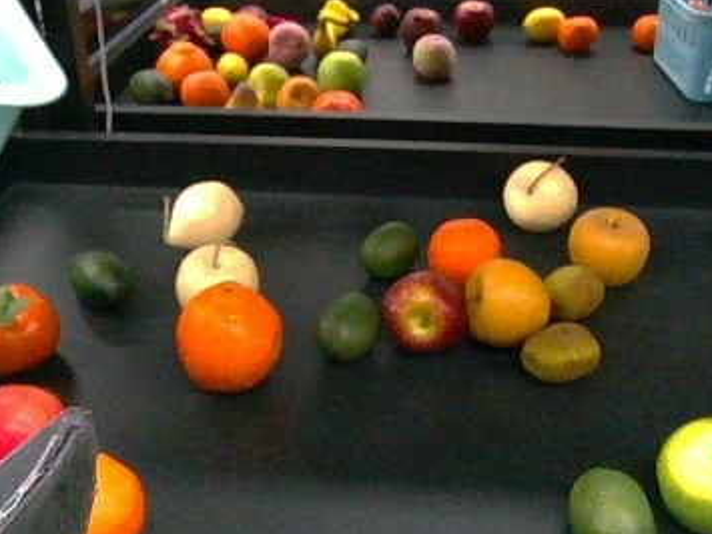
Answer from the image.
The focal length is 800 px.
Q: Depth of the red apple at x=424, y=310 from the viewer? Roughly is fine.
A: It's about 0.77 m away.
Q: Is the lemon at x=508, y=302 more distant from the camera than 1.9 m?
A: nope
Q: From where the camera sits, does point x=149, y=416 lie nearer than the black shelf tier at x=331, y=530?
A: nope
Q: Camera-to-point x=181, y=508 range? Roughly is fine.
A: Somewhere near 0.63 m.
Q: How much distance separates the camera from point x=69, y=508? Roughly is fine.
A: Its depth is about 0.09 m.
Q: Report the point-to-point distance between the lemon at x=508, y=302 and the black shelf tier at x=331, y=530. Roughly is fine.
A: My estimate is 0.29 m.
